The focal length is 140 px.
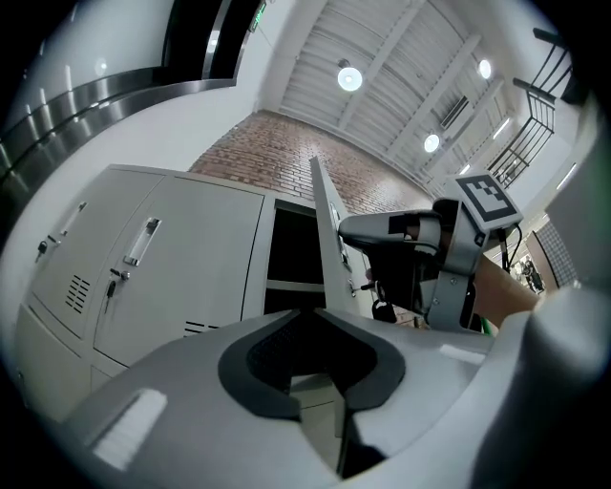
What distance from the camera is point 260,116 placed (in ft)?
6.629

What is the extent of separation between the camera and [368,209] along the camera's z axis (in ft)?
4.744

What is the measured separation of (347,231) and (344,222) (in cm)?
1.2

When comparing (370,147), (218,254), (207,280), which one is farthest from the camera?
(370,147)

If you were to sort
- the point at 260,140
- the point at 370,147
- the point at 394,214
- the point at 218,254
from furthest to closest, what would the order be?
the point at 370,147, the point at 260,140, the point at 218,254, the point at 394,214

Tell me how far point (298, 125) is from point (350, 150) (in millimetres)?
1191

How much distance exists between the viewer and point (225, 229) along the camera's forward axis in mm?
275

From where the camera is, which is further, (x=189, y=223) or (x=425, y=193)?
(x=425, y=193)

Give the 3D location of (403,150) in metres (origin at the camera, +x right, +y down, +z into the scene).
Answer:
(3.021, -2.880, 3.533)

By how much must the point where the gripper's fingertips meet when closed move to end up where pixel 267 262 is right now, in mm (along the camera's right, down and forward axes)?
(-83, -15, 166)

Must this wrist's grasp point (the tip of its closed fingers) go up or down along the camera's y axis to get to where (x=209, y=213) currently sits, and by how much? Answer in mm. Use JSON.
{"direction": "up", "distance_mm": 118}

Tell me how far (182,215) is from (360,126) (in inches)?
178.97

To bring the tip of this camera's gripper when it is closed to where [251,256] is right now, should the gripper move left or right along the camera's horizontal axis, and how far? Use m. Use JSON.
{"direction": "left", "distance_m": 0.114}

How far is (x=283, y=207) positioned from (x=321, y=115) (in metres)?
3.959

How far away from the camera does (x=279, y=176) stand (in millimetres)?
1163

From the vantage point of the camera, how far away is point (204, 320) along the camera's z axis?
178 millimetres

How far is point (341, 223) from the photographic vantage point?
0.161 metres

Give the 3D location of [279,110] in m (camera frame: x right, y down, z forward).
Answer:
(-0.620, -3.045, 2.588)

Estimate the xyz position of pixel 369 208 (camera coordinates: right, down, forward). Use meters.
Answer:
(0.697, -0.373, 1.480)

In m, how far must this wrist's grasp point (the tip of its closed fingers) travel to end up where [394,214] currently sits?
0.113

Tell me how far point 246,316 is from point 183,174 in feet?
1.310

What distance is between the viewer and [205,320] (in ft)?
0.585

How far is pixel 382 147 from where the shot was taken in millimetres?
3560

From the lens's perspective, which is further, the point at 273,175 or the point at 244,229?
the point at 273,175

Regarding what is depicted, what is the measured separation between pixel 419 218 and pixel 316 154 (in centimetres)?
204.3

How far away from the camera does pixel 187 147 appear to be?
694 millimetres

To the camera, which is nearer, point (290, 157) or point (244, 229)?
point (244, 229)
